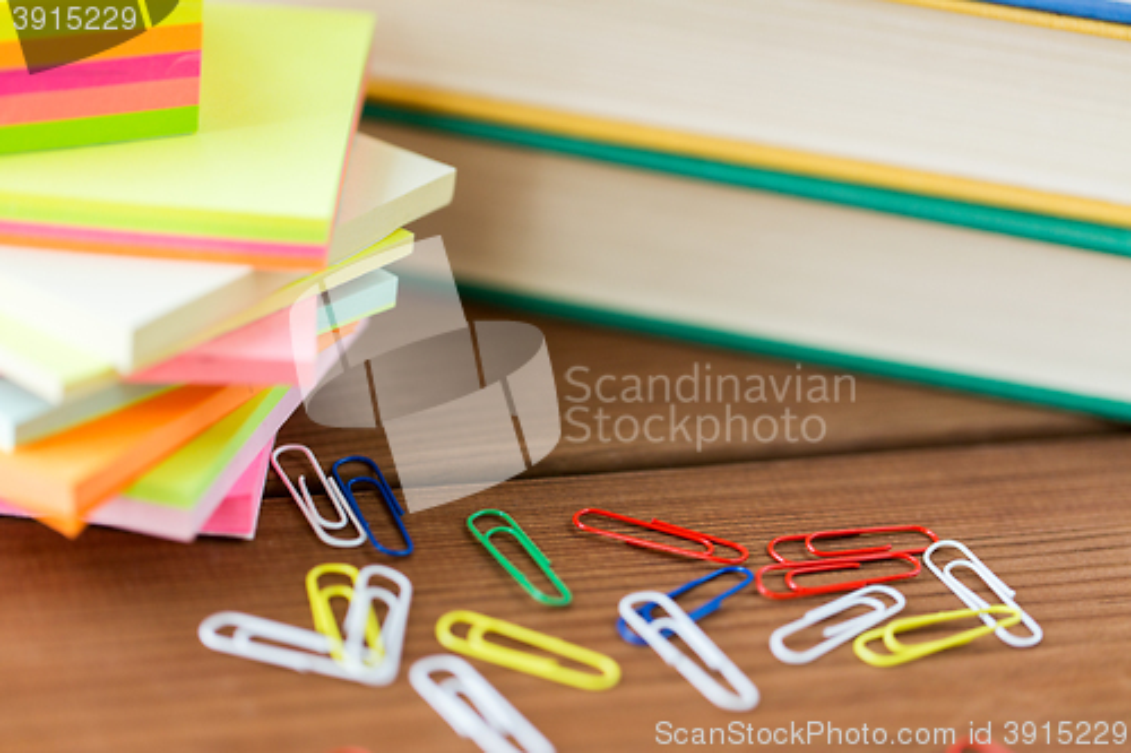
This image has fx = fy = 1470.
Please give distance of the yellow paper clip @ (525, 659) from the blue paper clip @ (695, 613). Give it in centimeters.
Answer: 2.7 centimetres
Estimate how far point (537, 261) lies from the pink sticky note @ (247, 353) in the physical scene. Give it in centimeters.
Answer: 9.3 centimetres
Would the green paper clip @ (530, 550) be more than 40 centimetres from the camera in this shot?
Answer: no
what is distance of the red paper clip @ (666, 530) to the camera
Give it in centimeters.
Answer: 22.9 centimetres
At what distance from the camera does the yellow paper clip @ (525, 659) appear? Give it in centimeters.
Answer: 20.0 centimetres
